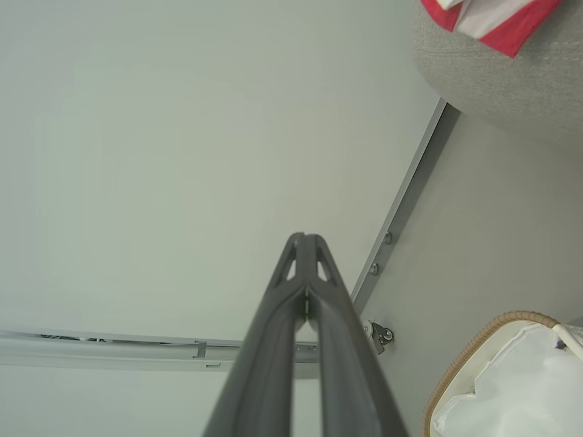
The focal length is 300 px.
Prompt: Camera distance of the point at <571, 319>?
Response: 39.5 cm

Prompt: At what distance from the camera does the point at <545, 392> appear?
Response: 36.6 cm

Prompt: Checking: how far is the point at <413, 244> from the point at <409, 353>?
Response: 26.3 cm

